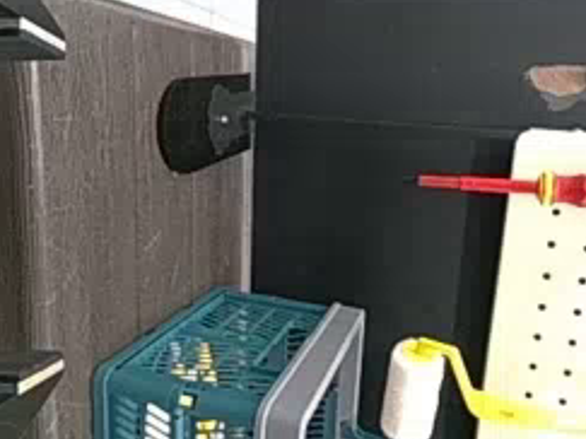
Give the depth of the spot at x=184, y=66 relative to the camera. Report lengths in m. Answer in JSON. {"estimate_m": 0.425}
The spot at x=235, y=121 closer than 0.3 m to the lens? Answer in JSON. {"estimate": false}
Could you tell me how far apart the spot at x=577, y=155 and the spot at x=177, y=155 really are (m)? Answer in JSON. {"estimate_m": 0.325}
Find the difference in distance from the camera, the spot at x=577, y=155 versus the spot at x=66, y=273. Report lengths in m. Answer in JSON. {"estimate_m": 0.090}
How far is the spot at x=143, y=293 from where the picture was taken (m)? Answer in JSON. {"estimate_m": 0.409}
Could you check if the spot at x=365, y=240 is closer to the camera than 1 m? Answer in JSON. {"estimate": true}
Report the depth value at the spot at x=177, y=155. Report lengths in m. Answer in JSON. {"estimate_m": 0.419}
